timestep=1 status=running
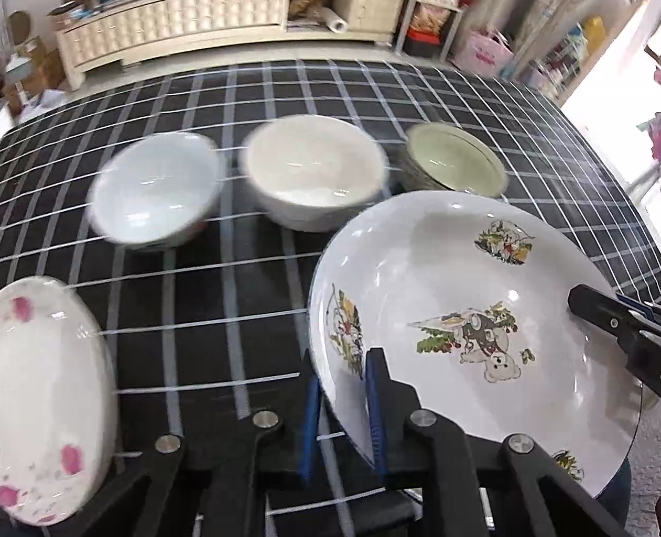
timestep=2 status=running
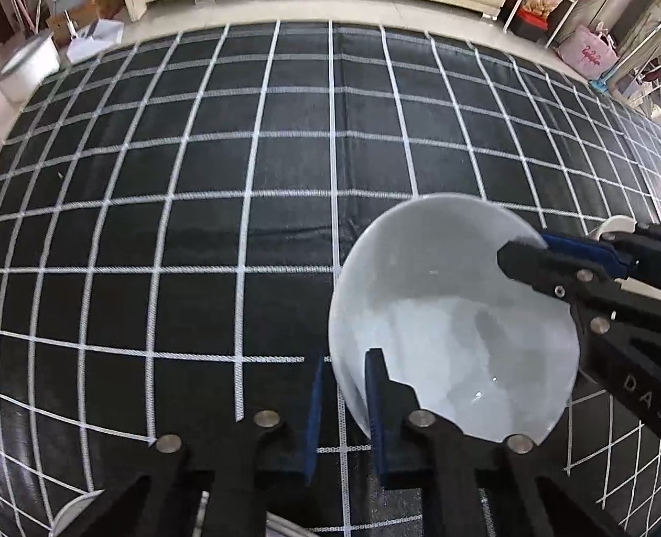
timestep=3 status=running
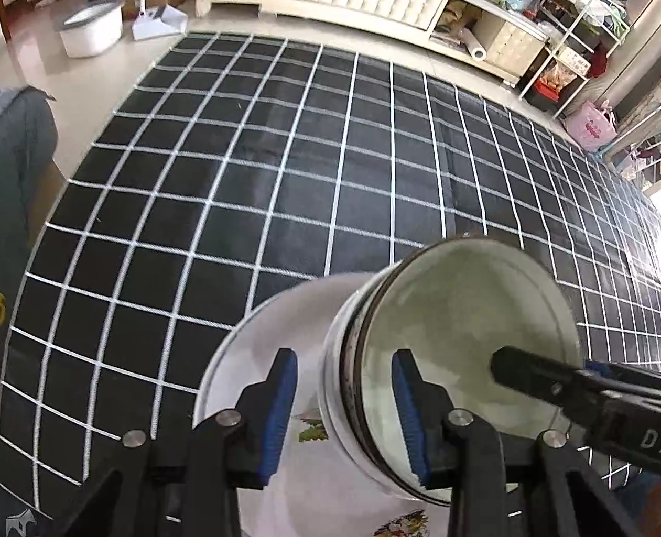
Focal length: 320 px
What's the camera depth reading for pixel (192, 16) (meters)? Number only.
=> 1.10
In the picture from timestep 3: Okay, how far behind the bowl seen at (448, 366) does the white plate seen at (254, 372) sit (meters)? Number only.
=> 0.03
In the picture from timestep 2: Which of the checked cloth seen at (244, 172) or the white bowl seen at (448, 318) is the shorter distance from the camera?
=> white bowl
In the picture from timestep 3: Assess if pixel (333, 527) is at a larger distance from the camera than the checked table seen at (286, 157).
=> no
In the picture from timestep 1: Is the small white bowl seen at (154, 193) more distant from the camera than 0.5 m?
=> no
